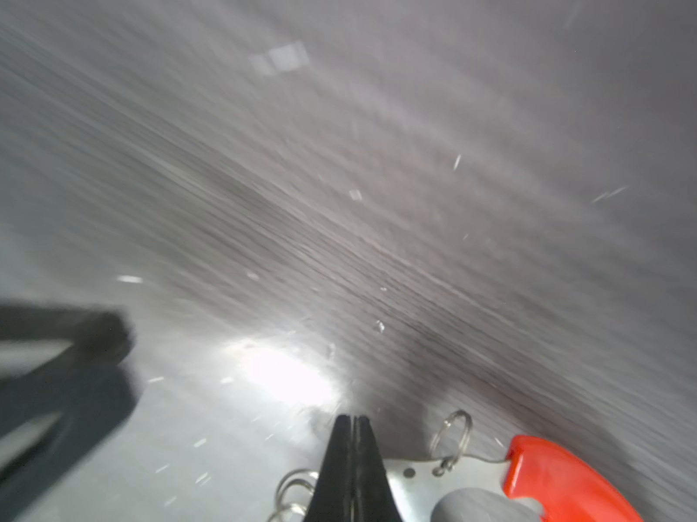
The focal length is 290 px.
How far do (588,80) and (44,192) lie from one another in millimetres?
242

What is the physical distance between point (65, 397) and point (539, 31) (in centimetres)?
18.0

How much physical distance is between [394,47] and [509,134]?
0.056 metres

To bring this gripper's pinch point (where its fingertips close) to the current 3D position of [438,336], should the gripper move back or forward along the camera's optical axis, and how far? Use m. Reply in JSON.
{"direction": "forward", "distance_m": 0.029}

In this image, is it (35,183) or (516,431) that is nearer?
(516,431)

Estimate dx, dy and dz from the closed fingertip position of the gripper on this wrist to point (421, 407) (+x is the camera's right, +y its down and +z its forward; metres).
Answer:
(0.029, 0.009, 0.032)

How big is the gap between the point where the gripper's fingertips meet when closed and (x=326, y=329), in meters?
0.045

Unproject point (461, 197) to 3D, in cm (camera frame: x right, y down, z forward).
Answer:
(4.6, -2.4, 11.8)

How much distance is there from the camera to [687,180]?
0.106 m

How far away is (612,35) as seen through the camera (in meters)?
0.107

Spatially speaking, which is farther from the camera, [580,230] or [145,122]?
[145,122]

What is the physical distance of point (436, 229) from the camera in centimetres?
12.1

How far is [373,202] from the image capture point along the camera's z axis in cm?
12.3

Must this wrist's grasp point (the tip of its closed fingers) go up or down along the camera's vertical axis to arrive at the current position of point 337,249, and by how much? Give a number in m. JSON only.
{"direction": "up", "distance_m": 0.056}

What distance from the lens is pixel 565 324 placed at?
11.6 centimetres

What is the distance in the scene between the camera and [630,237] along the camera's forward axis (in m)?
0.110

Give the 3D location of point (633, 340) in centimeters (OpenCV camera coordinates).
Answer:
(11.4, 3.0, 11.3)

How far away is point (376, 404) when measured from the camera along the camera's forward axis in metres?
0.130

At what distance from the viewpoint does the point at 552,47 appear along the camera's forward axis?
0.110 m

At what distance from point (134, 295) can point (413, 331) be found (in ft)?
0.431

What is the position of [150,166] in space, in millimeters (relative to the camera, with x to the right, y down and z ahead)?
(-90, -40, 136)

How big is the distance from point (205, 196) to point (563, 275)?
15.5cm

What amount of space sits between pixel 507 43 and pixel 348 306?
0.382 ft

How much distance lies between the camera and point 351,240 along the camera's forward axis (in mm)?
126

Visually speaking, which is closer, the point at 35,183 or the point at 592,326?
the point at 592,326
